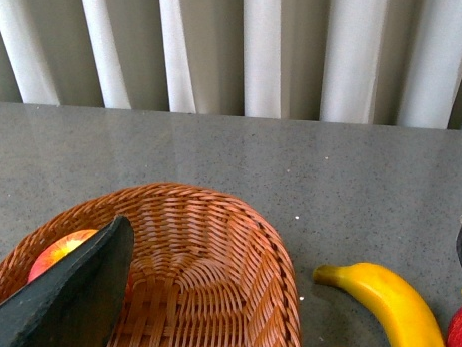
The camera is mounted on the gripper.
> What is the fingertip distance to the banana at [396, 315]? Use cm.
28.0 cm
